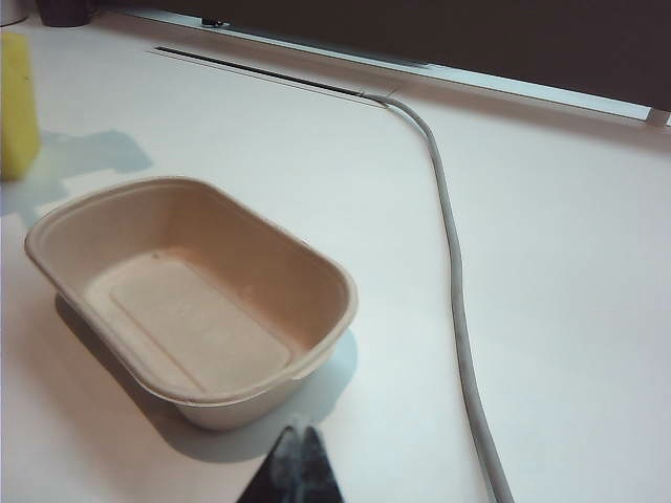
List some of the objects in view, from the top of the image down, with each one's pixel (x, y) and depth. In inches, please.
yellow sponge: [20, 135]; 15.4 in
brown cardboard bowl: [214, 308]; 11.7 in
gray cable: [485, 450]; 9.2 in

